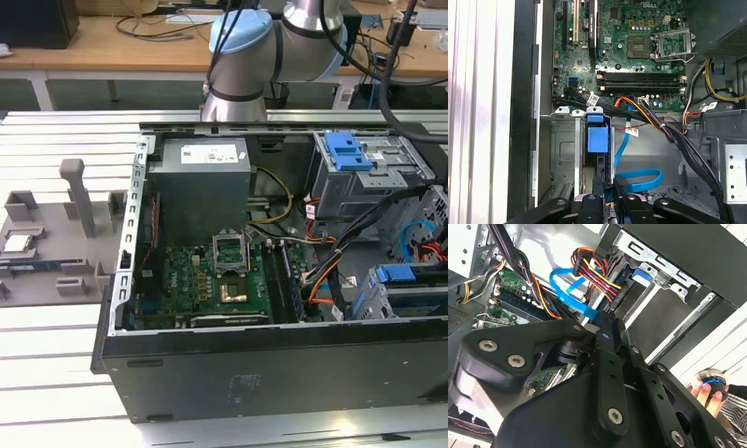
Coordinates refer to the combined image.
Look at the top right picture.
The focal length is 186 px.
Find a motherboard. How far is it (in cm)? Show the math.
Pixel: (630, 56)
Edges: (554, 55), (677, 55)
Apparent size = 677 − 554 = 123 px
Real size ≈ 22.2 cm
Distance = focal length × real size ÷ apparent size = 186 × 22.2 ÷ 123 = 33.6 cm
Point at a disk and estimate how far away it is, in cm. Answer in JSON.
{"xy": [599, 140], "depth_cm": 19.4}
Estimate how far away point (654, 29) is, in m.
0.35
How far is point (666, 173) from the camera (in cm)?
34.8
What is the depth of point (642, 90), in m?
0.32
